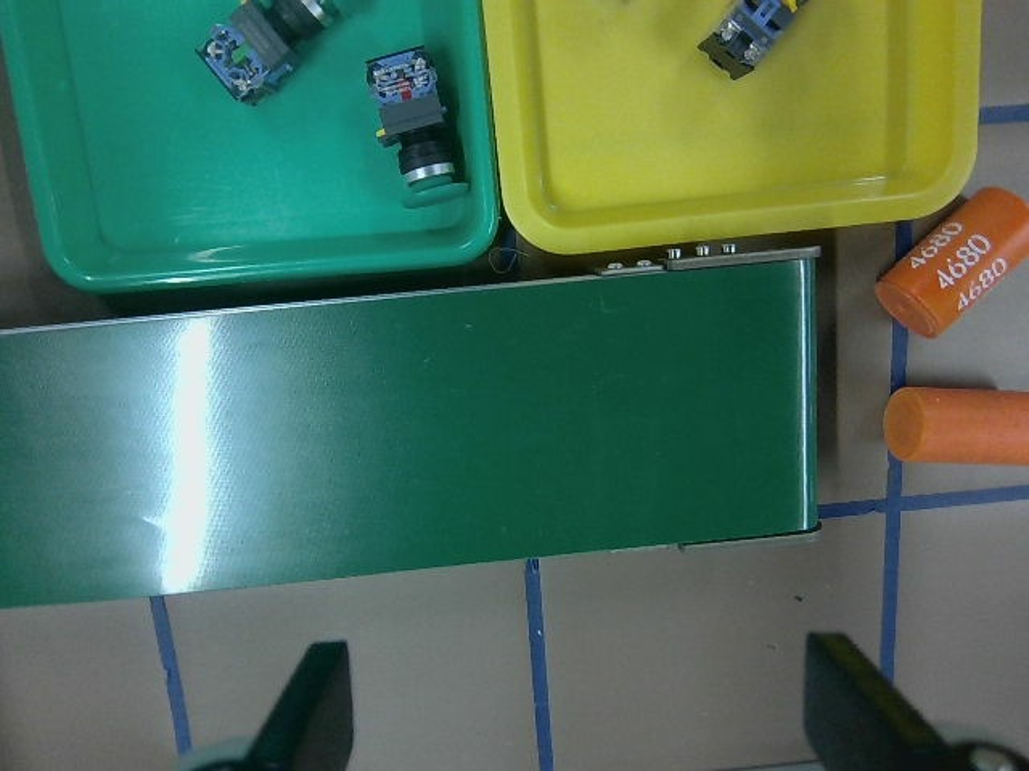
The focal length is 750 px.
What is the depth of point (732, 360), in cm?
38.9
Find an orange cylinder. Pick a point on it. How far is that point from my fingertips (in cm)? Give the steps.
Where the fingertips would meet: pixel (572, 654), depth ≈ 16.0 cm
Orange cylinder: pixel (955, 265), depth ≈ 41.2 cm
Forward = object depth − fingertip depth = 41.2 − 16.0 = 25.2 cm
Right of the fingertips ≈ 23.0 cm
Down from the fingertips ≈ -12.4 cm
Total distance = √(forward² + right² + down²) = √(25.2² + 23.0² + (-12.4)²) = 36.3 cm
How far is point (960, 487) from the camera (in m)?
0.487
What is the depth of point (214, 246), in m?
0.435
